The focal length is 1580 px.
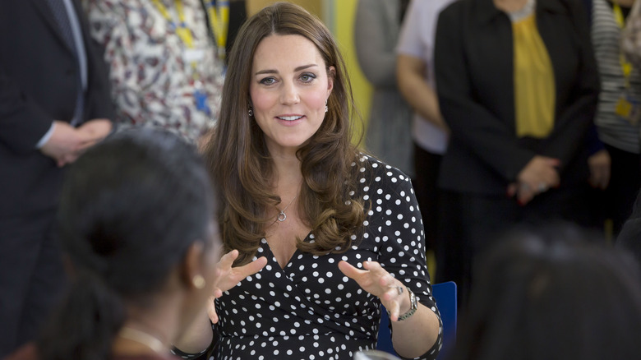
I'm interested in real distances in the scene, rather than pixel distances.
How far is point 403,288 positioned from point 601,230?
3543 millimetres

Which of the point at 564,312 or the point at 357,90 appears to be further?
the point at 357,90

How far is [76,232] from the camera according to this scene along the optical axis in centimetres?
210

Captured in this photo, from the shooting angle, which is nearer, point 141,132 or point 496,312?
point 496,312

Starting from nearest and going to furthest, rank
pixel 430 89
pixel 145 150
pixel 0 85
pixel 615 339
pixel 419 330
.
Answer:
pixel 615 339, pixel 145 150, pixel 419 330, pixel 0 85, pixel 430 89

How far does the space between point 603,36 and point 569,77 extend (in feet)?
1.31

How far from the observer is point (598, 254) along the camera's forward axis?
1733mm

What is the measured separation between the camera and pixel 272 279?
13.4 feet

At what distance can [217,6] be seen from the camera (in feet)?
23.0

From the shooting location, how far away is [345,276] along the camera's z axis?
13.4 feet

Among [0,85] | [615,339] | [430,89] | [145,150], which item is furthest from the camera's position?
[430,89]

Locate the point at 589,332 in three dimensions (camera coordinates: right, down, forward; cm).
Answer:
(28, 16, 165)

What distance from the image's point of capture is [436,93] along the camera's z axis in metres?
6.71

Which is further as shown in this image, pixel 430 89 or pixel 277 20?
pixel 430 89

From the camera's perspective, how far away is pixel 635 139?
264 inches

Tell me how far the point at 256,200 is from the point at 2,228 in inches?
72.4

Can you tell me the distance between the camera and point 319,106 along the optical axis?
14.0 feet

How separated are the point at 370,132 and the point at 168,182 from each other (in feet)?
19.8

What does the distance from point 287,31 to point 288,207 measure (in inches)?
19.0

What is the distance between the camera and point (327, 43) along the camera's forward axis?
4.36 meters

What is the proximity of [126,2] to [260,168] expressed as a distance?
6.67ft

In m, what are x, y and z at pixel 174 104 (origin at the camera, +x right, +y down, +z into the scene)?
(-0.59, -0.30, 6.39)

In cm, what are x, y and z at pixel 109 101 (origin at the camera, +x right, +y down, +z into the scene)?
(-83, -31, 625)
